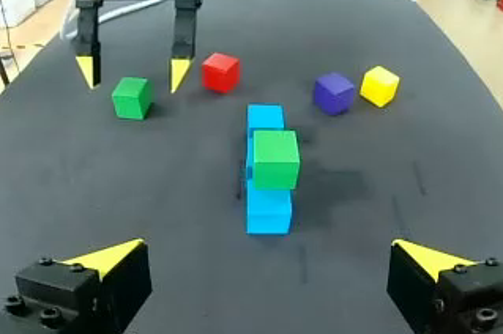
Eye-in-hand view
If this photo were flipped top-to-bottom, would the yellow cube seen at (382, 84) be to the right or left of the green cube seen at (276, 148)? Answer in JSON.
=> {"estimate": "right"}
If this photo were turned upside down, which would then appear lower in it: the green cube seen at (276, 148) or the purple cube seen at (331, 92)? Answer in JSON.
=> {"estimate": "the purple cube"}
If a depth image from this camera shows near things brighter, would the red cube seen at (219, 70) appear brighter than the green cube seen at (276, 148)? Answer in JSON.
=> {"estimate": "no"}
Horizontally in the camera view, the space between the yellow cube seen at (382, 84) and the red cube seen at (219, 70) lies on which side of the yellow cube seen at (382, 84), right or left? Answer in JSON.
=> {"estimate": "left"}
